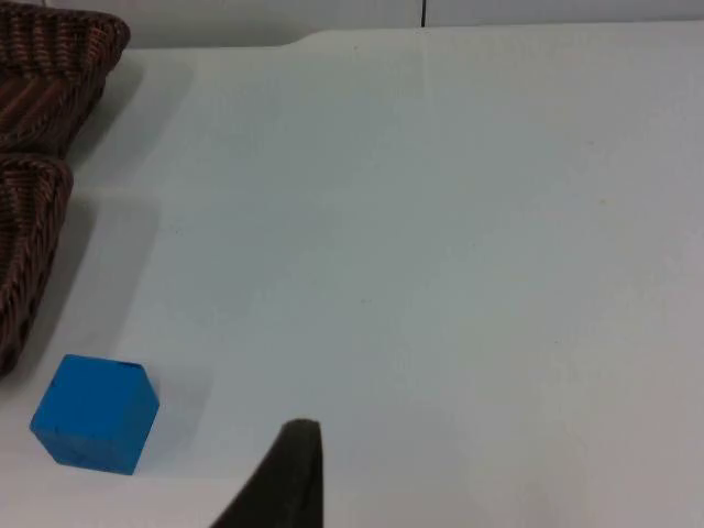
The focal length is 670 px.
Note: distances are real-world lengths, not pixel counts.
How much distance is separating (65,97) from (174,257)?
16.0 centimetres

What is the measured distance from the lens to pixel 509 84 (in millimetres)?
654

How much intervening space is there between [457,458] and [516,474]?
0.117 ft

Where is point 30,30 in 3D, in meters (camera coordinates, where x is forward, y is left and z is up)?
(0.634, 0.300, 0.238)

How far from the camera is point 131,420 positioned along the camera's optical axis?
39.6 cm

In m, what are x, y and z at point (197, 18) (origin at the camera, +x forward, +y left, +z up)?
(0.711, 0.161, 0.279)

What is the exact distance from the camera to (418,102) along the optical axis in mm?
639

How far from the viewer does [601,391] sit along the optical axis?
43.8 cm

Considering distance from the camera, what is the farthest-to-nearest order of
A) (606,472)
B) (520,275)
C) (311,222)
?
(311,222), (520,275), (606,472)

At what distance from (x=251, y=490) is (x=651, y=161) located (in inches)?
22.64

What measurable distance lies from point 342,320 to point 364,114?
24.0cm

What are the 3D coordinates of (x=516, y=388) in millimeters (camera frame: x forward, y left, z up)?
(440, -108, -69)

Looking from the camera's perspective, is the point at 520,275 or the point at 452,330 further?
the point at 520,275

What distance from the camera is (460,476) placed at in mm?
403

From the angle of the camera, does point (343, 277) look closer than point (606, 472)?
No

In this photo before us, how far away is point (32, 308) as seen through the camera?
45.9cm

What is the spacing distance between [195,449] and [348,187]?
0.837 feet

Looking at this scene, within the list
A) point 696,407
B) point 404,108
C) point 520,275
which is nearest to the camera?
point 696,407

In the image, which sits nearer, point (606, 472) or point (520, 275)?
point (606, 472)

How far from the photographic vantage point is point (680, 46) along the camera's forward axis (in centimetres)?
68.9

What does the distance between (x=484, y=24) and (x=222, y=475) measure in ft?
1.803

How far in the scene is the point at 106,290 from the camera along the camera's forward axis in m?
0.500

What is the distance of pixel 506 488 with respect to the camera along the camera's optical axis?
397 millimetres
